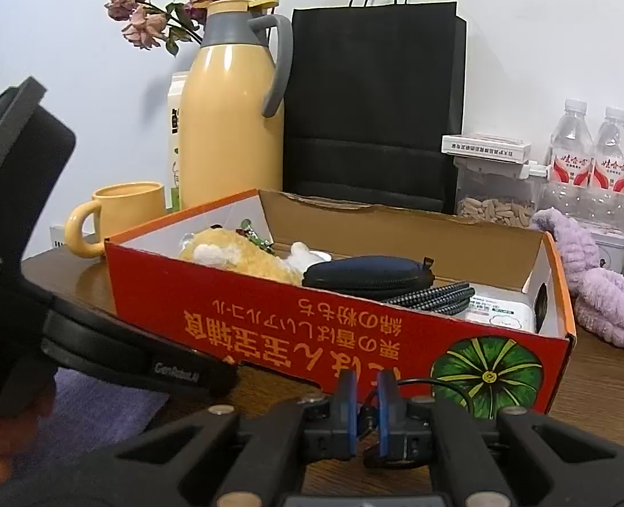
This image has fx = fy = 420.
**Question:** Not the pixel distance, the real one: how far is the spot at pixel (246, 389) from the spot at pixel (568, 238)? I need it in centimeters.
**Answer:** around 33.4 centimeters

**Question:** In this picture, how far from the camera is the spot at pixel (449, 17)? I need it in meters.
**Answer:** around 0.442 meters

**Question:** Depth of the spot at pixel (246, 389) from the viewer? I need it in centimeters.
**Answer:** around 25.1 centimeters

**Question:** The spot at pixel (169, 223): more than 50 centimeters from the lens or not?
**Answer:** no

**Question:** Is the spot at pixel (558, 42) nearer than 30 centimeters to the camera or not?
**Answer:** no

